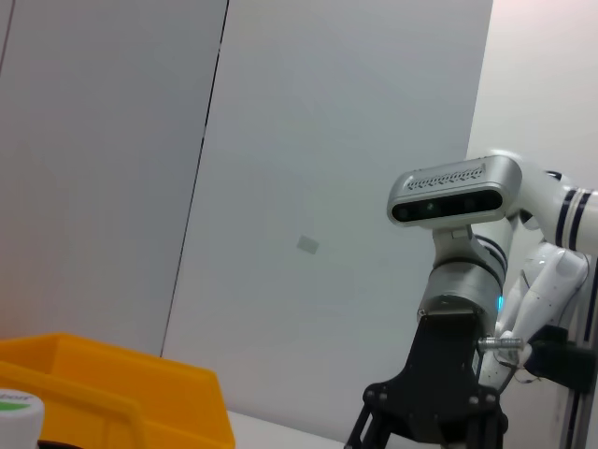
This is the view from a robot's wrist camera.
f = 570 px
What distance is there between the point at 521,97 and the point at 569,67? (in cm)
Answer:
Roughly 20.0cm
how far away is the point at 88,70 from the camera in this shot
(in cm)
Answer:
Roughly 61.3cm
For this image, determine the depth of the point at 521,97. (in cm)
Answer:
Roughly 221.8cm
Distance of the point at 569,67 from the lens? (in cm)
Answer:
Roughly 218.3cm
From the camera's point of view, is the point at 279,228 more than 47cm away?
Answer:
Yes
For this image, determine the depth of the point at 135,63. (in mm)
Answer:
Roughly 687mm
